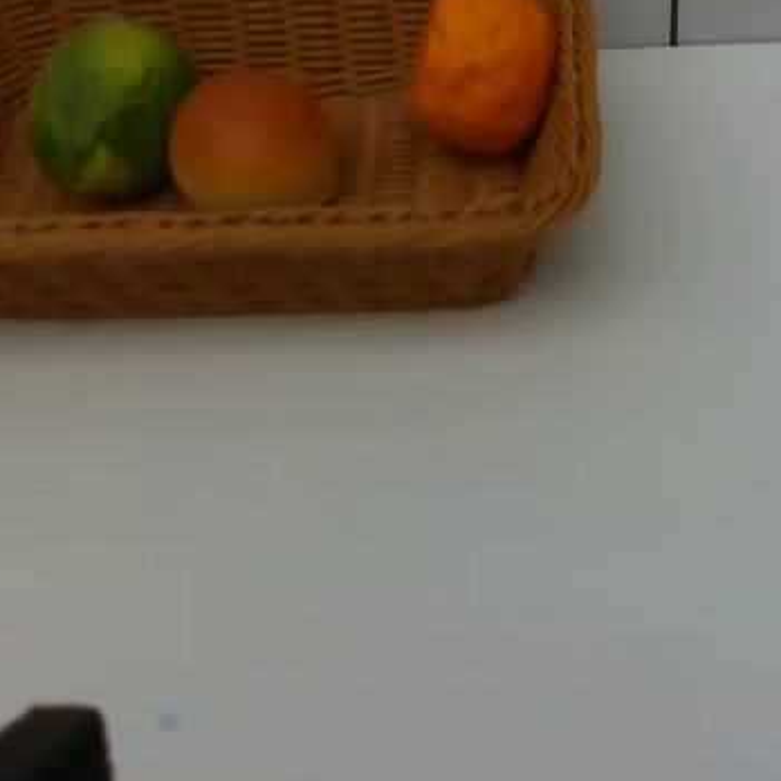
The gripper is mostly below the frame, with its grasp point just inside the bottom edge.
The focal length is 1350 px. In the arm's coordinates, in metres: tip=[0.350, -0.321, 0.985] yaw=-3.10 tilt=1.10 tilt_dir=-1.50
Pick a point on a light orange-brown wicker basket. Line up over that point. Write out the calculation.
Light orange-brown wicker basket: pixel (429, 227)
Spot straight below the gripper: below the picture
Offset right in the picture ≈ -0.064 m
Offset up in the picture ≈ 0.310 m
Picture right, in the arm's axes = (cos(yaw), sin(yaw)) = (cos(-3.10), sin(-3.10)) = (-0.999, -0.042)
Picture up, in the arm's axes = (-sin(yaw), cos(yaw)) = (0.042, -0.999)
Move = offset right × picture right + offset up × picture up = -0.064 × (-0.999, -0.042) + 0.310 × (0.042, -0.999) = (0.077, -0.307) m
New position = tip + move = (0.350, -0.321) + (0.077, -0.307) = (0.427, -0.628) m
Distance to move = √(0.077² + (-0.307)²) = 0.317 m
Lined up already (within 0.02 m)? 0.317 ≥ 0.02, so no
